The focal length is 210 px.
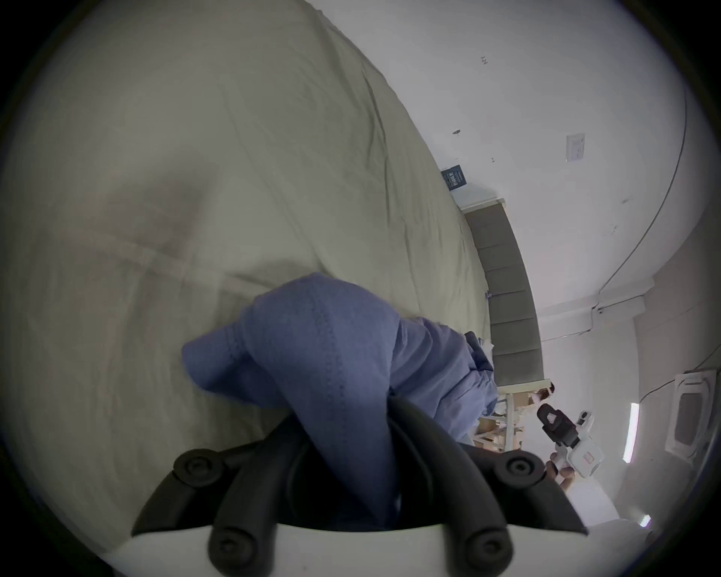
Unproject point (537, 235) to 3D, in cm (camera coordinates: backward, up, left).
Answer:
(-148.8, 49.4, -163.3)

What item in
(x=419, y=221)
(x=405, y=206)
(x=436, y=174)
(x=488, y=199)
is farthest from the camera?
(x=488, y=199)

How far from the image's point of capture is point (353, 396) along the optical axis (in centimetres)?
6.5

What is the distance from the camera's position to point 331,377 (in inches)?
2.60

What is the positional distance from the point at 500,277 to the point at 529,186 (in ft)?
2.463

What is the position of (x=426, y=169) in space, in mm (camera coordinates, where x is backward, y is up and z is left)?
(-519, 336, -184)

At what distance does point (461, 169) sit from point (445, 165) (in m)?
0.110

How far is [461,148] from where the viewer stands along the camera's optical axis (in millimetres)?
940

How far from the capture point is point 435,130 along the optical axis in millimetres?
863

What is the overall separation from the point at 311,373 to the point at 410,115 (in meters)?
1.168

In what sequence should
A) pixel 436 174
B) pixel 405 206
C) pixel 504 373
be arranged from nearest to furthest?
pixel 405 206, pixel 436 174, pixel 504 373

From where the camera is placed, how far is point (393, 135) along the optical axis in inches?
12.35

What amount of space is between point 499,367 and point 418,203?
3.272 ft

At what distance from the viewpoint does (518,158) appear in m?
0.902

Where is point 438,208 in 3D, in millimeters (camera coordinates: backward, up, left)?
(-493, 205, -198)

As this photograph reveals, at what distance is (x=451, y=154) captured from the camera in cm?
99.4

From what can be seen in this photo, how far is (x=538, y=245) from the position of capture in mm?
1600

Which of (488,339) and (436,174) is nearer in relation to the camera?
(436,174)

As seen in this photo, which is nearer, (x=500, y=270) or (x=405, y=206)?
(x=405, y=206)

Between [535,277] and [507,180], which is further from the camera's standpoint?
[535,277]

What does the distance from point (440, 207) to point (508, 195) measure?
115.8 centimetres

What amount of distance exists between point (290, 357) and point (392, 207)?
8.10 inches

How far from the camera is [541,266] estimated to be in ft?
6.243
